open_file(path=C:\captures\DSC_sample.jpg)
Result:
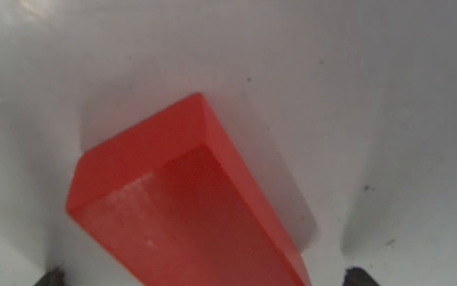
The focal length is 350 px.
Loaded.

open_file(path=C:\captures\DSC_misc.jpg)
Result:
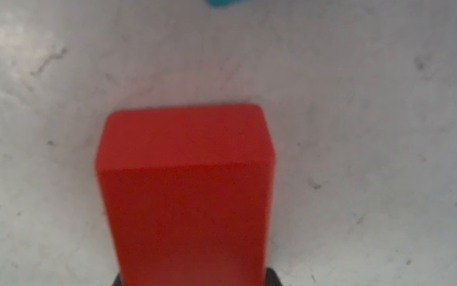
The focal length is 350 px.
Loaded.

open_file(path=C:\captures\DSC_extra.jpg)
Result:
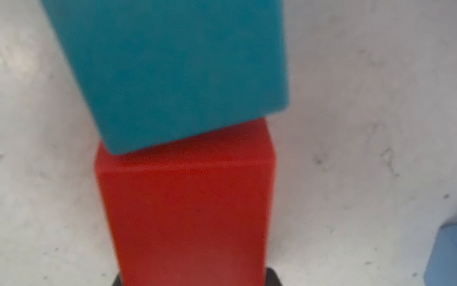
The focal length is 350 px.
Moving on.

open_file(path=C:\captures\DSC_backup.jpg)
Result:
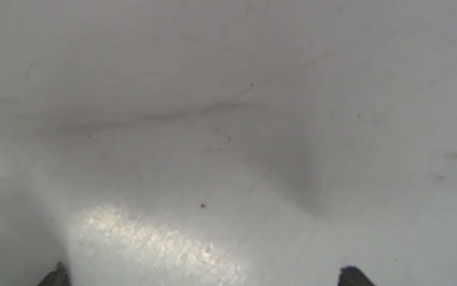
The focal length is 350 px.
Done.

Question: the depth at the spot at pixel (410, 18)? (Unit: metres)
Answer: 0.099

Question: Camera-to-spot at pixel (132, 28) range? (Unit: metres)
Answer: 0.078

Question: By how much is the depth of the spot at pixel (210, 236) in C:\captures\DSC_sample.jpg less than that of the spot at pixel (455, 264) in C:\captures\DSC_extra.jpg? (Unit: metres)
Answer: 0.035

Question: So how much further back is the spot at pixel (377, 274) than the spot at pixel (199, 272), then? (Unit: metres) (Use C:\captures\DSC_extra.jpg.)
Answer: 0.046

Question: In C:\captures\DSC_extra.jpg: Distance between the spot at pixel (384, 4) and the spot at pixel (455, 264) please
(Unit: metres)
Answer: 0.078

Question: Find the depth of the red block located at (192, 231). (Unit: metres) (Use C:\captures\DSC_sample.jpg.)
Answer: 0.074

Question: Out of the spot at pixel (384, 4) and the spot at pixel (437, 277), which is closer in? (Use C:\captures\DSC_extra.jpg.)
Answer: spot at pixel (384, 4)

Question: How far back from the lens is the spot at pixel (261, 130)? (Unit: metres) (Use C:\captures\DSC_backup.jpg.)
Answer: 0.100

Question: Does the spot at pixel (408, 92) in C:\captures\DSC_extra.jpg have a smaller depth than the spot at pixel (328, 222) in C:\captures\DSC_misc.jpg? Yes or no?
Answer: yes

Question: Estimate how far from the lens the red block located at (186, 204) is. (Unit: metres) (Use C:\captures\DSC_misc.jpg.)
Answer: 0.063

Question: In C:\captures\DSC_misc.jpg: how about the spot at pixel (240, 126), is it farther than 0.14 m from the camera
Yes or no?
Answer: no

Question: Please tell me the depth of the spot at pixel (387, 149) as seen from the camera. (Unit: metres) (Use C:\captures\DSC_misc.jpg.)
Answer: 0.086

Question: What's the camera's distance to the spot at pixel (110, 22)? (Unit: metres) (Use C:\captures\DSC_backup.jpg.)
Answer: 0.076

